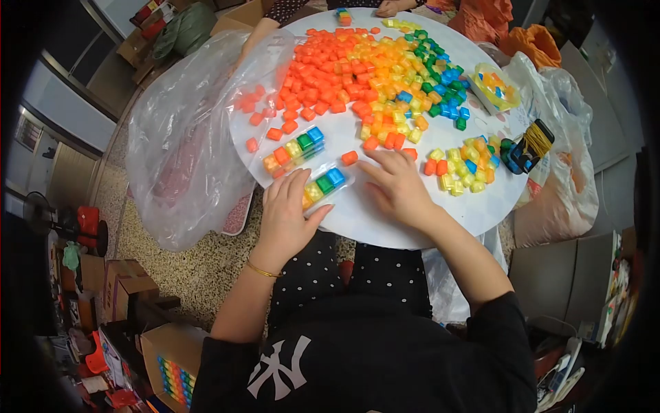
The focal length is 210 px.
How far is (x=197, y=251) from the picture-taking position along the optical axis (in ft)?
3.245

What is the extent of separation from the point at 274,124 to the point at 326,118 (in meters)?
0.108

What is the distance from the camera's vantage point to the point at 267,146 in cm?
39.6

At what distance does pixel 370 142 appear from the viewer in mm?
374

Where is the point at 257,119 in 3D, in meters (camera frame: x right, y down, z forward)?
(-0.154, -0.176, 0.410)

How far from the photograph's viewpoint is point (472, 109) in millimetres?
393

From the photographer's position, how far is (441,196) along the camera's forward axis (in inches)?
13.78

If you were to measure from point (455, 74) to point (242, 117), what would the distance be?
54.8 centimetres

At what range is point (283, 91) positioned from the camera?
41.8 cm

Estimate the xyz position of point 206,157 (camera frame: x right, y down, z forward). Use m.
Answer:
(-0.261, -0.094, 0.390)

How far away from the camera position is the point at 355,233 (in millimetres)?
343

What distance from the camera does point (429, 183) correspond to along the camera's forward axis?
0.357 m

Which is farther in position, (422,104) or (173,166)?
(173,166)

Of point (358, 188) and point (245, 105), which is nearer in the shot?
point (358, 188)

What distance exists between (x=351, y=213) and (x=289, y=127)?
8.19 inches

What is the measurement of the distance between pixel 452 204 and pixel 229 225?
0.492 metres

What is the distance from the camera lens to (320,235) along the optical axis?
0.483 m

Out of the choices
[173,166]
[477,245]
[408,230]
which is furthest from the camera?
[173,166]

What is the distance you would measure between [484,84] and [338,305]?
61.2 cm

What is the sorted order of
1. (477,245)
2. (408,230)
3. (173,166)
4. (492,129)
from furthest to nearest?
(173,166)
(492,129)
(408,230)
(477,245)

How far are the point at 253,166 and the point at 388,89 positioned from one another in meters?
0.315

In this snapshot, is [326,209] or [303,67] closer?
[326,209]

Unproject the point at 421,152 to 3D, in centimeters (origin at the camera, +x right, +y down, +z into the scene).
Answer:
(17.8, -9.6, 37.3)
